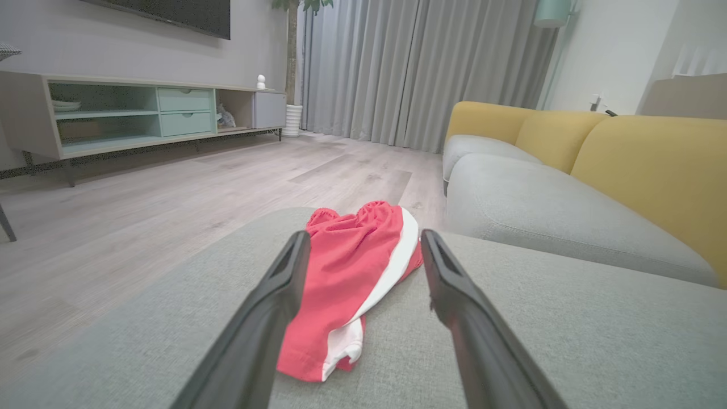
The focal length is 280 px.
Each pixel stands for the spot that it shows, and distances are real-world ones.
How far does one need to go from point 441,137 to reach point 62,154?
3.422m

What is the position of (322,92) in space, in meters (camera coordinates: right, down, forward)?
(-0.546, -1.661, 3.703)

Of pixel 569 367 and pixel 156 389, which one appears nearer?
pixel 156 389

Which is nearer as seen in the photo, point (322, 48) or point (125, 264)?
point (125, 264)

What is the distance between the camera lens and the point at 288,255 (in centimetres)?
9.2

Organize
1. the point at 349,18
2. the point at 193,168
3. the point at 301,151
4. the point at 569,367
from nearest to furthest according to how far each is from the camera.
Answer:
the point at 569,367 → the point at 193,168 → the point at 301,151 → the point at 349,18

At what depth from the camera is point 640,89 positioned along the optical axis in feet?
4.789

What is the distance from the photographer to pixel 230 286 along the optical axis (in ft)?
0.947

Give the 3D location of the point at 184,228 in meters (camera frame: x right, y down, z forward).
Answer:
(-0.714, 0.047, 1.092)

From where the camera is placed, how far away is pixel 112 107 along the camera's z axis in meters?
1.579

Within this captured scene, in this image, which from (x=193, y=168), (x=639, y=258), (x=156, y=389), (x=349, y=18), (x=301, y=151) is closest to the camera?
(x=156, y=389)

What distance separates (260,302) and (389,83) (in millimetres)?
3827

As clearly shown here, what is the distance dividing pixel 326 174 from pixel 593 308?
186.9 cm

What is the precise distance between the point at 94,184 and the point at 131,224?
561mm

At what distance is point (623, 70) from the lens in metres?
1.648

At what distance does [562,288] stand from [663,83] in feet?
5.914

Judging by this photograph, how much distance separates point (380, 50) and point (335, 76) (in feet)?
2.129

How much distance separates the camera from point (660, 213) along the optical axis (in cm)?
82.7

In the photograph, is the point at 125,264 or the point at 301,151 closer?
the point at 125,264

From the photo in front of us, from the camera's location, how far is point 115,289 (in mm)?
762

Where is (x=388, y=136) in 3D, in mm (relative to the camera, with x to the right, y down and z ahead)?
(333, -1075, 3694)

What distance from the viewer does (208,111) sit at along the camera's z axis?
76.64 inches

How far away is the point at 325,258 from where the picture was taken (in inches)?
10.63
